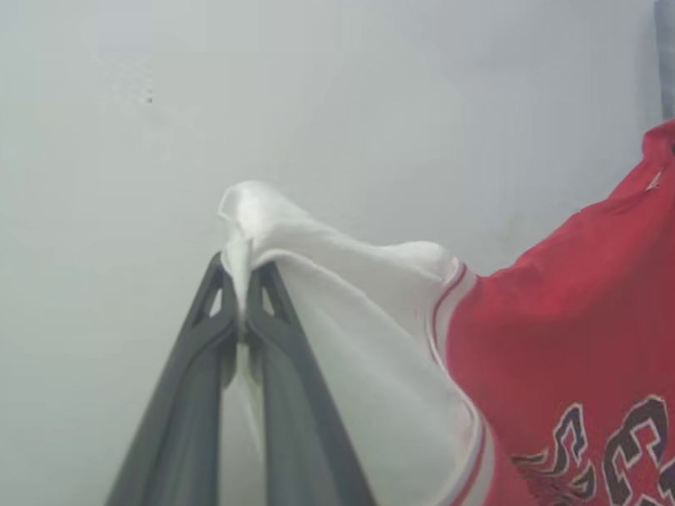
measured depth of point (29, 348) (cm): 53.3
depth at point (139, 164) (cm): 50.0
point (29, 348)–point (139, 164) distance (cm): 32.3
